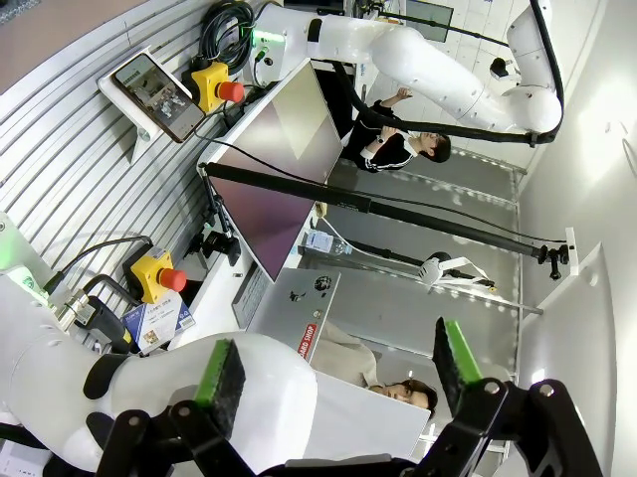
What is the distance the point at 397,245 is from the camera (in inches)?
121.65

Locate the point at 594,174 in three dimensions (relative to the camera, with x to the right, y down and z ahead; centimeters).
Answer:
(216.2, -55.1, 219.4)

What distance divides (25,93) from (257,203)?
57.1cm

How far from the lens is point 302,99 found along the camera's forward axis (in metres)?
0.989

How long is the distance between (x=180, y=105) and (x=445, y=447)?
525 millimetres

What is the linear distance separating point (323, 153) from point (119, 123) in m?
0.763

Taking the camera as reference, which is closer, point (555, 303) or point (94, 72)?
point (94, 72)

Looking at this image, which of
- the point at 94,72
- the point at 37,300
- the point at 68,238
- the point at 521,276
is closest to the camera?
the point at 37,300

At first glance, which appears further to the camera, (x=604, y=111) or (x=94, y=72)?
(x=604, y=111)

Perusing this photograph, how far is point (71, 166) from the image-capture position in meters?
0.401

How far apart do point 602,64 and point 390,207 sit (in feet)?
10.360

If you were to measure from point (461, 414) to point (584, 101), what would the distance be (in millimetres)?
3579

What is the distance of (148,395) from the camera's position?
0.737 feet

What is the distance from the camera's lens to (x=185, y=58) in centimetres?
55.4

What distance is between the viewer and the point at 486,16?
2556mm

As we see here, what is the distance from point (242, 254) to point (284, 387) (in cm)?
62.9

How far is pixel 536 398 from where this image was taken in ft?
0.268

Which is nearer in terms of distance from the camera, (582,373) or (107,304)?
(107,304)

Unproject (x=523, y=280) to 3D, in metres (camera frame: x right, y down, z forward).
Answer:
(1.871, 0.332, 2.927)

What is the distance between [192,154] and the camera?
68.1 cm

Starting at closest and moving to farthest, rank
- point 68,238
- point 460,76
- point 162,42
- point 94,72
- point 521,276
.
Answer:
1. point 94,72
2. point 68,238
3. point 162,42
4. point 460,76
5. point 521,276

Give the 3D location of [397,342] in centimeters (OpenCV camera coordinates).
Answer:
(63.5, 78.9, 278.6)

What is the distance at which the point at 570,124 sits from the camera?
2695 mm
